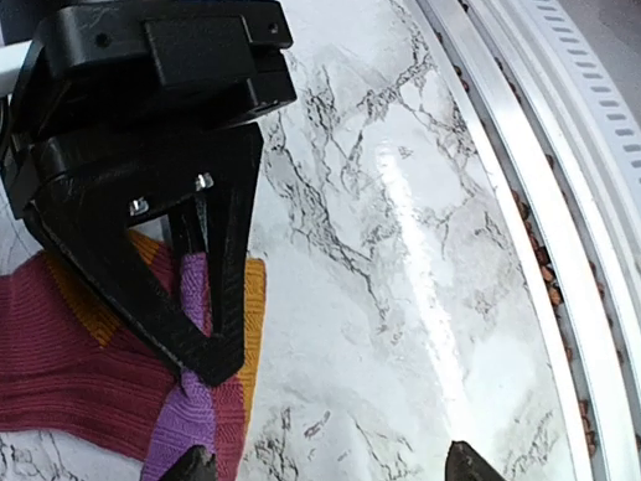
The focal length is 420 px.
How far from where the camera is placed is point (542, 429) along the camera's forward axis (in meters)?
0.143

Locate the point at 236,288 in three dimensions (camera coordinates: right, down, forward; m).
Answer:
(-0.026, 0.015, 0.129)

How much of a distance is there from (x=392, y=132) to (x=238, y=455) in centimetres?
14.9

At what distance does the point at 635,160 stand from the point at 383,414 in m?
0.198

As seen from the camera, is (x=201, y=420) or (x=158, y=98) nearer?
(x=158, y=98)

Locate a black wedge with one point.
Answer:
(187, 303)

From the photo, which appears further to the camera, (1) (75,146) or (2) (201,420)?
(2) (201,420)

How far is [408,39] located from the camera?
209 millimetres

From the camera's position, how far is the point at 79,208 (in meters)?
0.086

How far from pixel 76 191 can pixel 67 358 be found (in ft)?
0.290

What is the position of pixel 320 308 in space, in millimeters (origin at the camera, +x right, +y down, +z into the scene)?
(0, 26, 158)

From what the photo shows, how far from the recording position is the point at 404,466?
0.138 metres

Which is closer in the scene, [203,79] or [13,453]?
[203,79]

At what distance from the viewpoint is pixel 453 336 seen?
0.156 meters

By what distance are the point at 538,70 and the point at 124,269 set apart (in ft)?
0.770

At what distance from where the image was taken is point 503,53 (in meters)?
0.212

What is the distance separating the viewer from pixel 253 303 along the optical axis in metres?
0.141

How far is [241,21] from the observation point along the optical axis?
8.7cm
